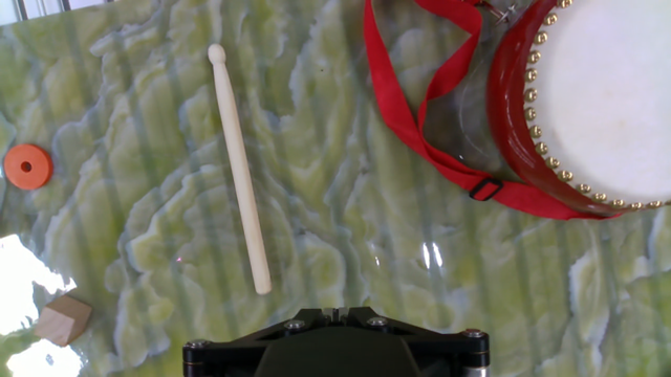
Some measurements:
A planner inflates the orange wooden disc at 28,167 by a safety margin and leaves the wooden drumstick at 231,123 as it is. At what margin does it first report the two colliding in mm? 161mm.
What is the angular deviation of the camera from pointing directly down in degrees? 7°.
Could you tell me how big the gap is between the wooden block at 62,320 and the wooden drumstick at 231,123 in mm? 155mm.
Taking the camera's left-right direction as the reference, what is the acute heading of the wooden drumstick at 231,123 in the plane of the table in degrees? 80°.
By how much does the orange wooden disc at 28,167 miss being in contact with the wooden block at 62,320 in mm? 102mm.
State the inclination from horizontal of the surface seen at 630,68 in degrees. 2°.
